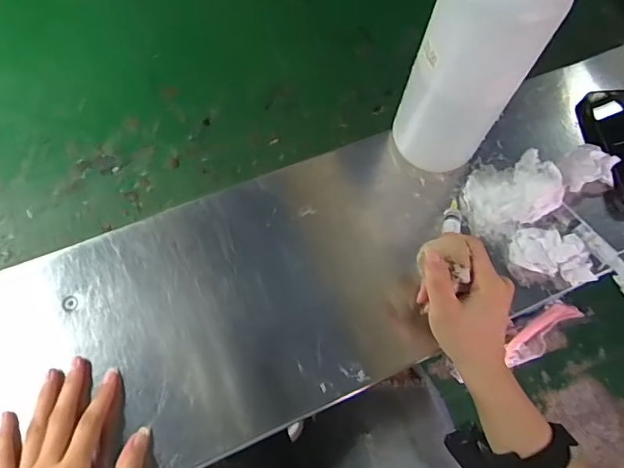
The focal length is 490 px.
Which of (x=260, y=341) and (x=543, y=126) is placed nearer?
(x=260, y=341)

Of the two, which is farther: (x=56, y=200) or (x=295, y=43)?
(x=295, y=43)

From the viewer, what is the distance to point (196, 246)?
48.0cm

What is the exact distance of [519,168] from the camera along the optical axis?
1.693ft

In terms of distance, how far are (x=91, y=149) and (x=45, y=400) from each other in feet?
0.892

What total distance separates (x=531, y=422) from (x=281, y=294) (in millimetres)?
244

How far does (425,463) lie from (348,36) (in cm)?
50.8

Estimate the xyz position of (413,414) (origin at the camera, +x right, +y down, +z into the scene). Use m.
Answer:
(0.105, 0.188, 0.512)

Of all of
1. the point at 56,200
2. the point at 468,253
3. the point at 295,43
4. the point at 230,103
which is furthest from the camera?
the point at 295,43

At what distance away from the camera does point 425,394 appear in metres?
0.528

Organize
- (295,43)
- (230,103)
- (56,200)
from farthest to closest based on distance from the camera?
(295,43) > (230,103) > (56,200)

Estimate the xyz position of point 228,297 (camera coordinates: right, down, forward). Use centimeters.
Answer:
(-8.0, 6.1, 46.7)

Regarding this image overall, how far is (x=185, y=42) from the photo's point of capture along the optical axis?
2.103ft

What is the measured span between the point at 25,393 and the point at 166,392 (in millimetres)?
120

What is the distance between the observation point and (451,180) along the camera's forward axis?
1.756ft

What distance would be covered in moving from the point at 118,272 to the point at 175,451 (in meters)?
0.171

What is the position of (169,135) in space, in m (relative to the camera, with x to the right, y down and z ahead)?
(-0.163, -0.112, 0.556)

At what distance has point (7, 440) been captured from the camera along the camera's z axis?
396 mm

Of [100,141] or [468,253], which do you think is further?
[100,141]

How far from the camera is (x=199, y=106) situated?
579mm

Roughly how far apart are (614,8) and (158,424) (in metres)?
0.820

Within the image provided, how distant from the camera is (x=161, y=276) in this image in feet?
1.525

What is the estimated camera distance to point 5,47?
23.49 inches
